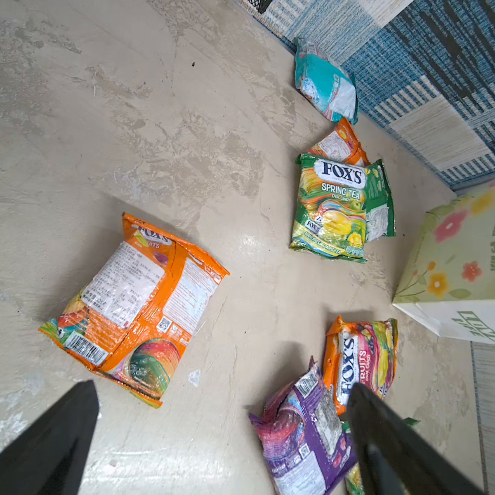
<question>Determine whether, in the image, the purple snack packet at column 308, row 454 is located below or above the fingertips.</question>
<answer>below</answer>
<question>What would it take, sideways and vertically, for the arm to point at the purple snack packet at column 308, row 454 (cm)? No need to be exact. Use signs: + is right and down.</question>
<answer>[10, 27]</answer>
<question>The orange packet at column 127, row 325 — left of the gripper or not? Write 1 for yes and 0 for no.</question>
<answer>1</answer>
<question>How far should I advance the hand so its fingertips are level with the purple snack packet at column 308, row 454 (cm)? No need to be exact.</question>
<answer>12</answer>
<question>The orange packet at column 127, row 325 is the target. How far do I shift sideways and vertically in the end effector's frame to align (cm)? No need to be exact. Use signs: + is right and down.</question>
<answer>[-9, 9]</answer>
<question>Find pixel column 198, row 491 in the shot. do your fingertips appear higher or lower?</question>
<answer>higher</answer>
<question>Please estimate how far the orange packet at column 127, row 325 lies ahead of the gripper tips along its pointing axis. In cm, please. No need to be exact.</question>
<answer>13</answer>
